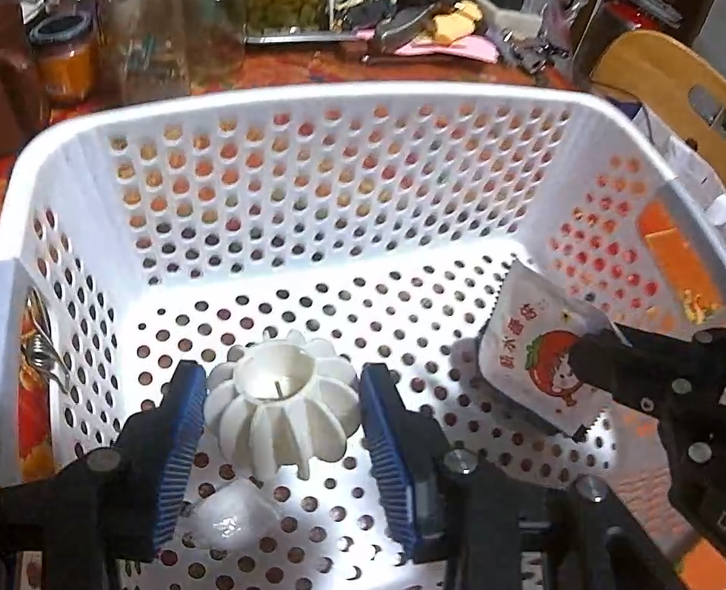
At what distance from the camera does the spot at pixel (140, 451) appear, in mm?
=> Maybe 82 mm.
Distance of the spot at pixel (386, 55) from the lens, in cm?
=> Looks like 41.2 cm.
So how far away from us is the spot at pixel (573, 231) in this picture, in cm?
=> Roughly 27.3 cm from the viewpoint.
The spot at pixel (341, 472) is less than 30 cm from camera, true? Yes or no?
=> yes
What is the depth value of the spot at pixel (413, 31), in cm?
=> Close to 41.2 cm.
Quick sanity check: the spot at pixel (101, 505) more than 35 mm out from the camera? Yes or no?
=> yes
